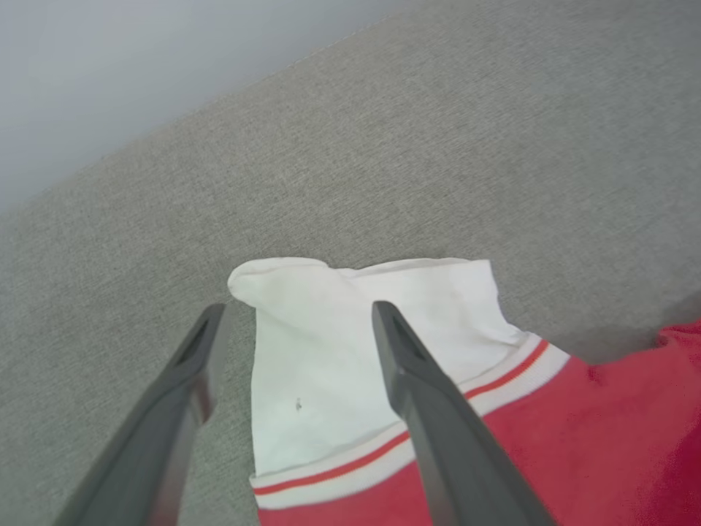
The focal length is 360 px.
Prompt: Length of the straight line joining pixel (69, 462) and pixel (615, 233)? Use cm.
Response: 34.1

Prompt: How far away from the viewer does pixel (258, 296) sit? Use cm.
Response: 20.2

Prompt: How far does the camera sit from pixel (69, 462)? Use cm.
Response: 17.8

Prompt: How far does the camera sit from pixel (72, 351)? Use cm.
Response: 19.3

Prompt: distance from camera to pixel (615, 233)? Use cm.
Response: 23.3

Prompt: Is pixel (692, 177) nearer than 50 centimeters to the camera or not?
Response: Yes

